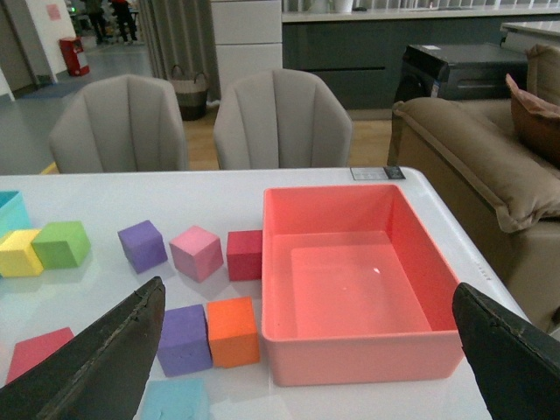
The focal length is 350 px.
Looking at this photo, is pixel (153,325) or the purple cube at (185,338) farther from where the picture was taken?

The purple cube at (185,338).

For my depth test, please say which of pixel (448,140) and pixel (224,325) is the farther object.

Pixel (448,140).

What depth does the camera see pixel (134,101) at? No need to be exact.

44 in.

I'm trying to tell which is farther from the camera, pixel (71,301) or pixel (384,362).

Pixel (71,301).

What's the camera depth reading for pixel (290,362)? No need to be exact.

16 in.

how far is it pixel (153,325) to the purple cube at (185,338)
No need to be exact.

14 in.

